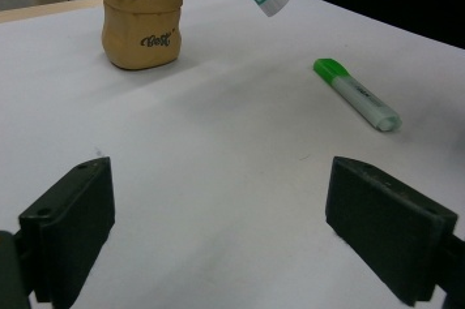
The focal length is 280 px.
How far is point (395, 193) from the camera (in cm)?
7.2
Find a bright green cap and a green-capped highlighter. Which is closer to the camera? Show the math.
Bright green cap: pixel (328, 68), depth ≈ 32.1 cm
Green-capped highlighter: pixel (382, 116), depth ≈ 26.2 cm
Comparison: 26.2 < 32.1
Answer: green-capped highlighter
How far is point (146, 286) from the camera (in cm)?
15.1
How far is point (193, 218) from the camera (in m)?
0.183
